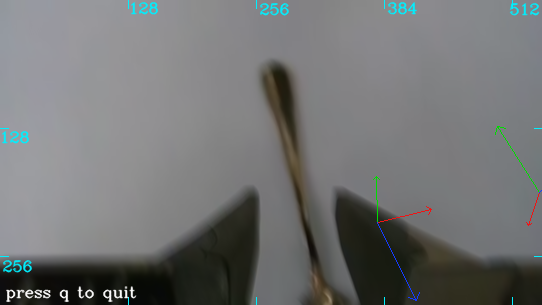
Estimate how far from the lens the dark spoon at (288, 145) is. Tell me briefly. Somewhere near 0.142 m.
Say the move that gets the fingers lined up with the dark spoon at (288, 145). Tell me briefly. 0.003 m left and 0.012 m up.
